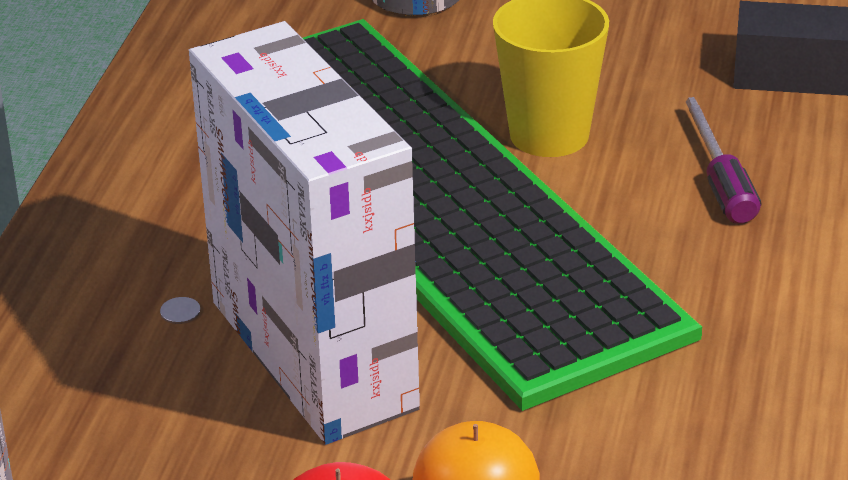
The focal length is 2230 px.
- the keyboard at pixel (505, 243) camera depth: 1.44m
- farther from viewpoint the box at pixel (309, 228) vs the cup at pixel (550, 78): the cup
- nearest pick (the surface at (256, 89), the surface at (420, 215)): the surface at (256, 89)
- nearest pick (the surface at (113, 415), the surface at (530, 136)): the surface at (113, 415)
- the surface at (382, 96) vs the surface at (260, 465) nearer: the surface at (260, 465)
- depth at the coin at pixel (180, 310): 1.41m
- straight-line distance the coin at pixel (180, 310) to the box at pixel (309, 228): 0.22m
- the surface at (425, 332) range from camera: 1.39m
